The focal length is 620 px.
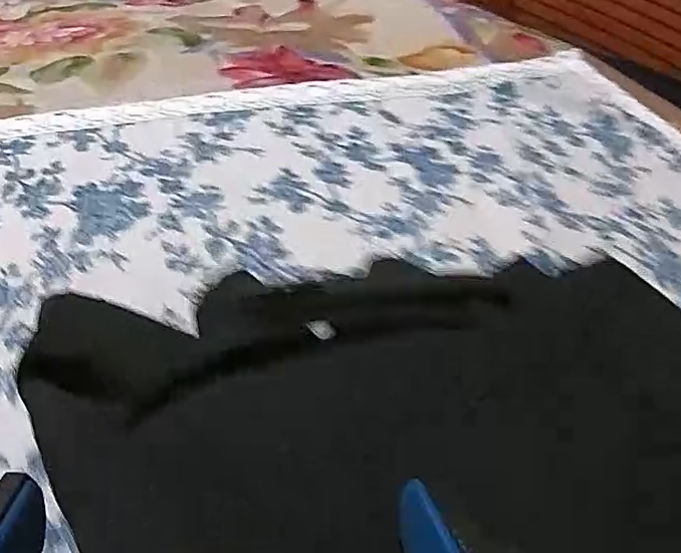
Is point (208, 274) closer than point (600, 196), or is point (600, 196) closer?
point (208, 274)

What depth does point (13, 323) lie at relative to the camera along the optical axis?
236mm

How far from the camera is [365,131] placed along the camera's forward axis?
1.474 feet

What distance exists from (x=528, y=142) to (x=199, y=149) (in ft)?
0.859

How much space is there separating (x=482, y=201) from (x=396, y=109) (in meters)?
0.138

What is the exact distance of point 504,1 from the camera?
92.4 cm

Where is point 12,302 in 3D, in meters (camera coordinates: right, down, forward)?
(-0.143, 0.010, 0.247)

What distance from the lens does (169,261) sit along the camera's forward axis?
29.0 centimetres

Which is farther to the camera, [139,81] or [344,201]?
[139,81]

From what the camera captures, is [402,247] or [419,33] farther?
[419,33]

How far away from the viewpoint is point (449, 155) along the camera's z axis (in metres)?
0.440

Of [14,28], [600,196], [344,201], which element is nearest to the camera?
[344,201]

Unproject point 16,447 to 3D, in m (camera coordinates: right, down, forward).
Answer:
(-0.111, 0.059, 0.188)

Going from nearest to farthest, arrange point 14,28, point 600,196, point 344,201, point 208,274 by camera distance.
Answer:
point 208,274
point 344,201
point 600,196
point 14,28

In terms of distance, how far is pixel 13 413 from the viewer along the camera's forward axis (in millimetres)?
199

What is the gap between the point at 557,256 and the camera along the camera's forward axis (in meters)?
0.354

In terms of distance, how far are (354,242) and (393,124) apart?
17.0 cm

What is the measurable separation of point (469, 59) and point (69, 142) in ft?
1.314

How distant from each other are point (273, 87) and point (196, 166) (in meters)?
0.146

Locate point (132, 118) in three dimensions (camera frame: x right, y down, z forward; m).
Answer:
(-0.144, -0.114, 0.414)

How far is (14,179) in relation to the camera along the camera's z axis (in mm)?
331

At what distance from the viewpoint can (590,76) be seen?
22.88 inches

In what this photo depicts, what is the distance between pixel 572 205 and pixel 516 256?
102mm
